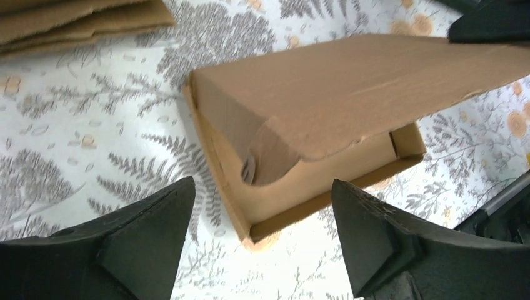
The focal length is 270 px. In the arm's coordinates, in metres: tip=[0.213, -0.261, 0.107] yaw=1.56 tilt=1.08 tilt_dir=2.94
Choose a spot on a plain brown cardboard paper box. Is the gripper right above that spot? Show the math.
Plain brown cardboard paper box: at (306, 112)
Spot straight below the gripper: (229, 191)
Offset right in the picture ~ 0.005 m
Offset up in the picture ~ 0.029 m
Picture right, in the arm's axes = (cos(yaw), sin(yaw)) = (cos(1.56), sin(1.56)) = (0.011, 1.000)
Picture up, in the arm's axes = (-sin(yaw), cos(yaw)) = (-1.000, 0.011)
Move = offset right * picture right + offset up * picture up = 0.005 * (0.011, 1.000) + 0.029 * (-1.000, 0.011) = (-0.029, 0.005) m
New position = tip + move = (0.213, -0.261) + (-0.029, 0.005) = (0.184, -0.256) m
Distance to move = sqrt((-0.029)**2 + 0.005**2) = 0.029 m
Lined up (within 0.02 m)? 0.029 >= 0.02, so no
